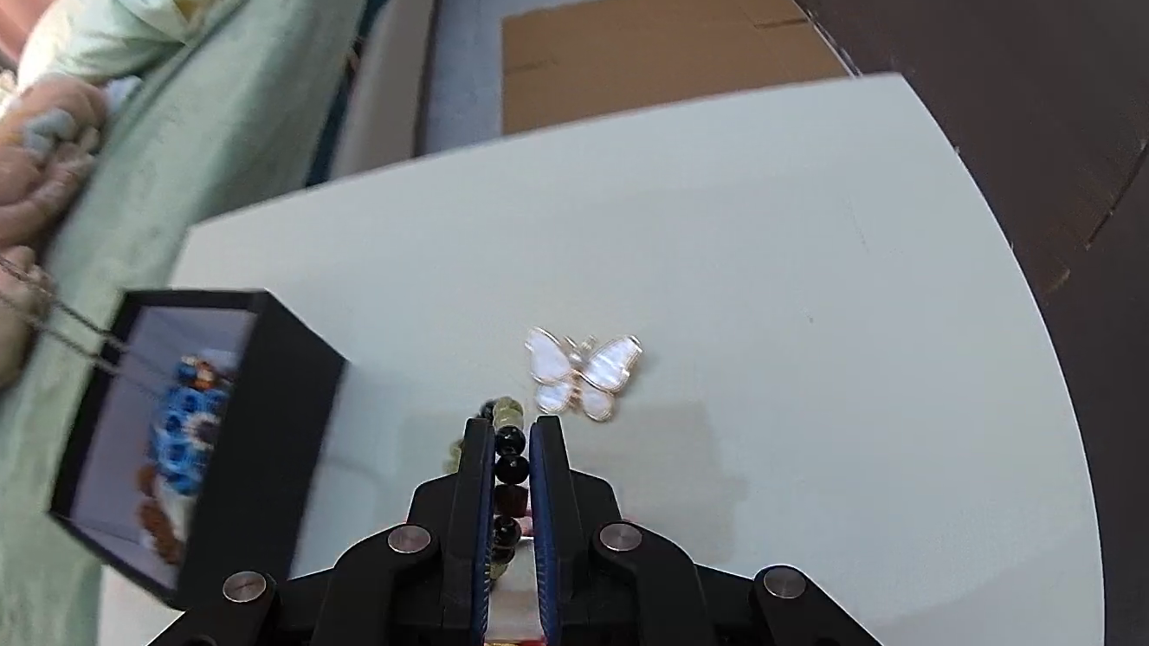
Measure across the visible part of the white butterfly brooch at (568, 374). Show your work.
Real size ≈ 3.4 cm
Opposite edges: (531, 371), (627, 380)
Size in the image = √((627 - 531)² + (380 - 371)²) = 96 px
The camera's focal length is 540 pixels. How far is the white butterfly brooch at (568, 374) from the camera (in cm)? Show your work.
Depth = focal length · real size / size in the image = 540 · 3.4 / 96 = 19.1 cm
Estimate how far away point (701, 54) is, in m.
0.893
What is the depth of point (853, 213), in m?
0.180
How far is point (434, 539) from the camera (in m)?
0.074
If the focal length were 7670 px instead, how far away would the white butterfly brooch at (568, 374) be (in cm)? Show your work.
Depth = focal length · real size / size in the image = 7670 · 3.4 / 96 = 271.6 cm
